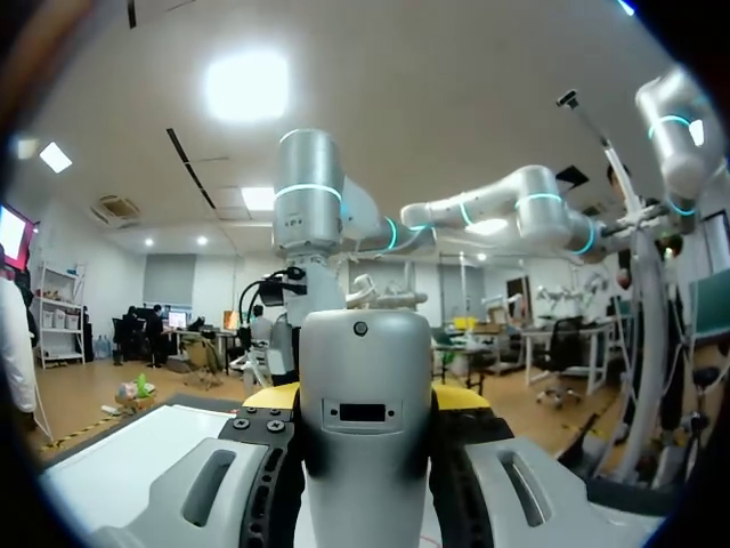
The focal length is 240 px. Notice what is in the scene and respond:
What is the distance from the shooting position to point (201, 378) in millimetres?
2940

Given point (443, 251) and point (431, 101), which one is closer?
point (431, 101)

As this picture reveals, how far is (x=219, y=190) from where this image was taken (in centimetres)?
253.5

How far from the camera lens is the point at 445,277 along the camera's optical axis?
4704 millimetres

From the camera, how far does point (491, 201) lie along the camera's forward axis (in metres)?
0.523

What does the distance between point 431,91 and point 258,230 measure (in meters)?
3.376

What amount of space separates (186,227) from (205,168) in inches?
76.90

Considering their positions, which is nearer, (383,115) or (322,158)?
(322,158)

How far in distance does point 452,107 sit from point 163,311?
5.958 meters

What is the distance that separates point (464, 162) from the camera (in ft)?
7.554

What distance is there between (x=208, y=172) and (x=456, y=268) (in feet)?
15.155

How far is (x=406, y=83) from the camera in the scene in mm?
1349

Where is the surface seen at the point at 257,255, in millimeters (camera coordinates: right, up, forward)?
(-2368, 572, 4628)

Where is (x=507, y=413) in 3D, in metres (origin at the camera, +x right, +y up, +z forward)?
(1.336, -1.289, 1.844)

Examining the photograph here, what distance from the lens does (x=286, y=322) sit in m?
0.275

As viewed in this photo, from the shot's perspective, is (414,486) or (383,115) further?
(383,115)

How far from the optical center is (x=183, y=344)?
2.645 m

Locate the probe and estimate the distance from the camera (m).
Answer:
(365, 421), 0.069 m
